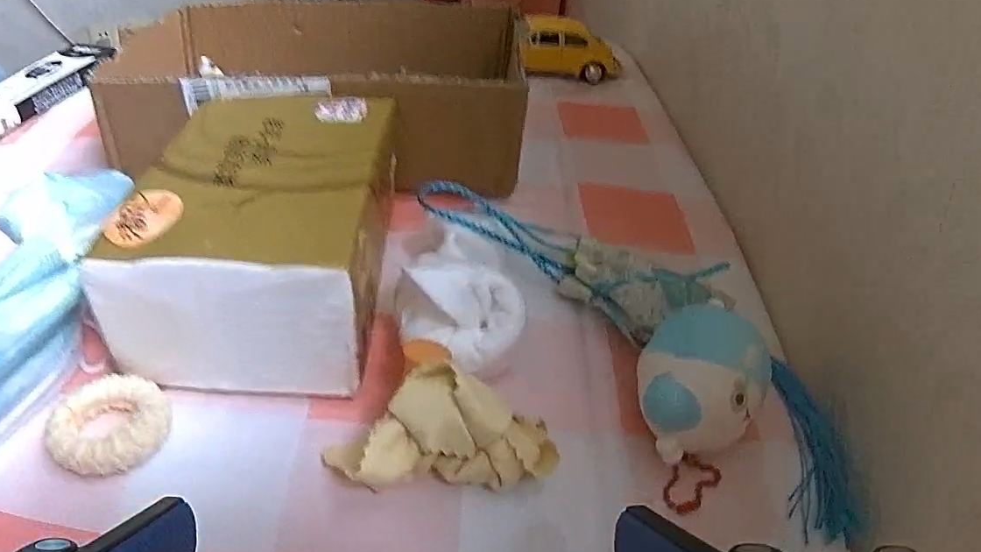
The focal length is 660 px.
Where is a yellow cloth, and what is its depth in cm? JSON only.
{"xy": [447, 426], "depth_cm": 18.7}
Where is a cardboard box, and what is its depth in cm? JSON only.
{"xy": [237, 272], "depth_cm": 19.3}
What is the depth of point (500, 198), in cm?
32.3
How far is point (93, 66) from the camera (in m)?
0.462
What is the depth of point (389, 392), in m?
0.233
